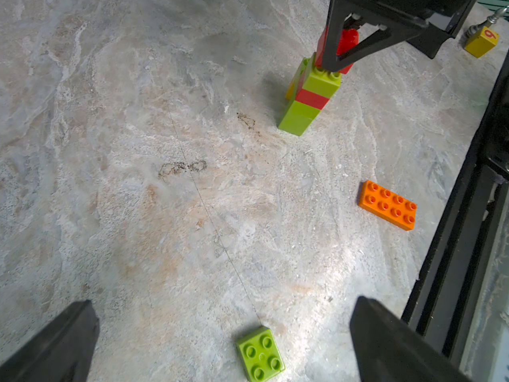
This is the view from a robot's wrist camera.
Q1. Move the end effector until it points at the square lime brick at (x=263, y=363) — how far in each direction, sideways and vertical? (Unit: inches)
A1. 1 right, then 7 down

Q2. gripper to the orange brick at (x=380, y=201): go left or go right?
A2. right

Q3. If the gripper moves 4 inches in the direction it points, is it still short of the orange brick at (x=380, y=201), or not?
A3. Yes.

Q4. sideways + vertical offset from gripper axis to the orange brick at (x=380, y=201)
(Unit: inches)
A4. 7 right, then 4 down

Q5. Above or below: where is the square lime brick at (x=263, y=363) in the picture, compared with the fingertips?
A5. Below.

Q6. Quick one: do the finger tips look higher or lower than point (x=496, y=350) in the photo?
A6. Higher.

